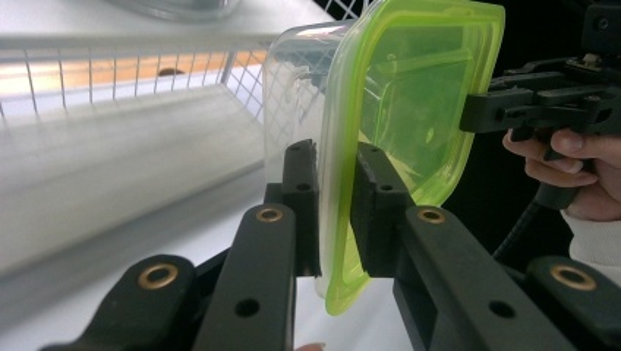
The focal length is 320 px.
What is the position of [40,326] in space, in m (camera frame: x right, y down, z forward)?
(-0.201, 0.112, 0.234)

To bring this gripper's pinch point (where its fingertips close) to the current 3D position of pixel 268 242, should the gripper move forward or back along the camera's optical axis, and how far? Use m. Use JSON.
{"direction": "back", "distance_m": 0.041}

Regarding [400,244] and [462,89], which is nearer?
[400,244]

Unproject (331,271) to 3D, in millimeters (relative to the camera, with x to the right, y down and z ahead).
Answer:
(7, 34, 111)

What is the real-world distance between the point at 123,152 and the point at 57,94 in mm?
102

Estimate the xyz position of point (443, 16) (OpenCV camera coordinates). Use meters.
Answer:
(0.061, -0.074, 0.146)

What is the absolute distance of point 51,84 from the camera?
0.353 metres

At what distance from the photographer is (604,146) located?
0.189 m

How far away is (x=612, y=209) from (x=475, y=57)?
16.9cm

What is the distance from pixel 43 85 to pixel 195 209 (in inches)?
8.47

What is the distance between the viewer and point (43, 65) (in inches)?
14.33

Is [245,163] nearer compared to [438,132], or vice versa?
[438,132]

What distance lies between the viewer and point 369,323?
1.187 feet

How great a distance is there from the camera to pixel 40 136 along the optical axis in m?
0.309

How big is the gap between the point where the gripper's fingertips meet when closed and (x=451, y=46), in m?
0.120

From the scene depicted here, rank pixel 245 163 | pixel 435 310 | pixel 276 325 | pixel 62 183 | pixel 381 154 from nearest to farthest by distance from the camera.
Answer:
pixel 276 325, pixel 435 310, pixel 381 154, pixel 62 183, pixel 245 163

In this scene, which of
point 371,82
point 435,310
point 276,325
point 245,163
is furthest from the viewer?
point 245,163

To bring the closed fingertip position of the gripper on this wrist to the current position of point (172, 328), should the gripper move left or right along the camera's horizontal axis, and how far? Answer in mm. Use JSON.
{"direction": "left", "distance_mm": 27}

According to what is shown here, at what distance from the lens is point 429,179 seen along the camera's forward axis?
0.688 ft

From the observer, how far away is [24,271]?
0.822 feet

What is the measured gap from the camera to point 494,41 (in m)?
0.180

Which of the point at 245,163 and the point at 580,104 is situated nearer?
the point at 580,104

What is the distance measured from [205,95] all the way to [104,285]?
0.283 metres

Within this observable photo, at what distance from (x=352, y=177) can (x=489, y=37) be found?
142mm

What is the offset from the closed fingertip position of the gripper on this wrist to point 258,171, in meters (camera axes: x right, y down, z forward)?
(-0.075, -0.001, 0.322)

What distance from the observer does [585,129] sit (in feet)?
0.580

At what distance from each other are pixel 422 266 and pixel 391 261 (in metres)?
0.023
